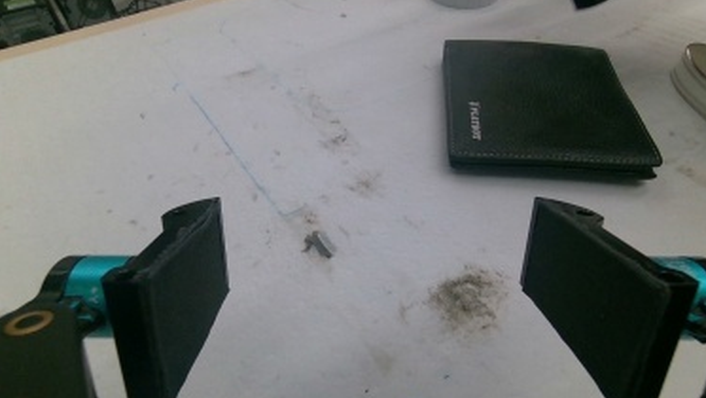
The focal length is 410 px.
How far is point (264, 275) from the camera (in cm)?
17.6
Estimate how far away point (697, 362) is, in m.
0.14
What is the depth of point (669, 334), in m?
0.07
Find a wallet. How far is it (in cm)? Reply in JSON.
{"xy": [540, 108], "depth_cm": 22.1}
